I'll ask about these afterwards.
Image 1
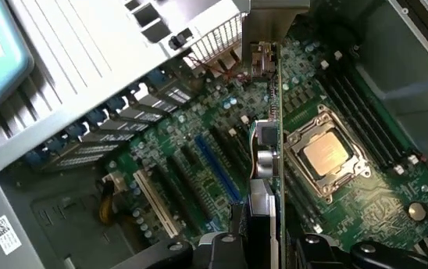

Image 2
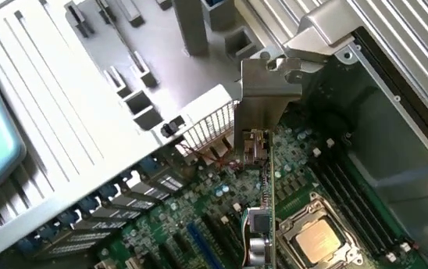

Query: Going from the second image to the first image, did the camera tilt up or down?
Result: Down
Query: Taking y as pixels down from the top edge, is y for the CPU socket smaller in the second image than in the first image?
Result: No
